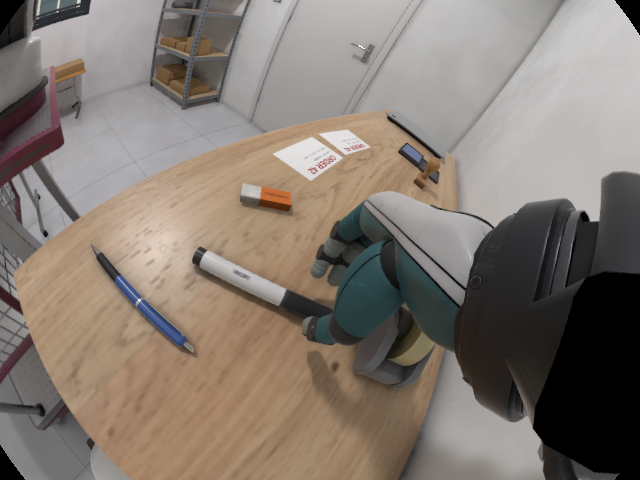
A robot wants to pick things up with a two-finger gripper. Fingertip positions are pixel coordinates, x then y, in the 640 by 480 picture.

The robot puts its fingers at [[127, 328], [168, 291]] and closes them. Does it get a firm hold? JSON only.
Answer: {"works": true}

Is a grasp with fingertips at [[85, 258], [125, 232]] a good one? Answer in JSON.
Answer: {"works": false, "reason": "off_balance"}

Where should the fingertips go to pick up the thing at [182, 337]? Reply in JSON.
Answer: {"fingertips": [[122, 310], [145, 283]]}

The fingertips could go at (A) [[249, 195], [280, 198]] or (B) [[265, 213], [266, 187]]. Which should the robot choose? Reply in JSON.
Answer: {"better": "B", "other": "too_narrow"}

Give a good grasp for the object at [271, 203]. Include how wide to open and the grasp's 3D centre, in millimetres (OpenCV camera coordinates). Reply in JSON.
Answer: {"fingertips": [[231, 198], [296, 203]], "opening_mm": 82, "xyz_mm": [-65, -47, 265]}

